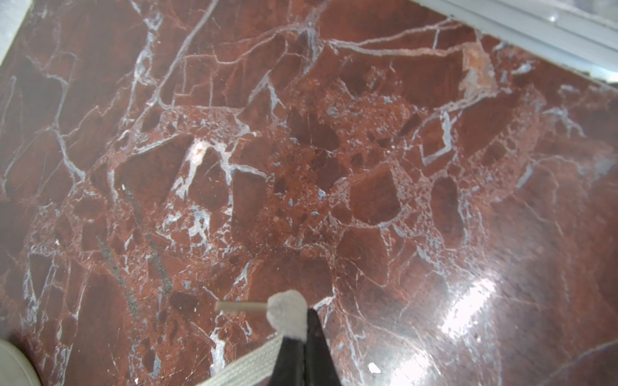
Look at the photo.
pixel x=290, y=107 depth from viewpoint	17 cm
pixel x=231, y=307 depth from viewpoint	17 cm
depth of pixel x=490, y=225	13 cm
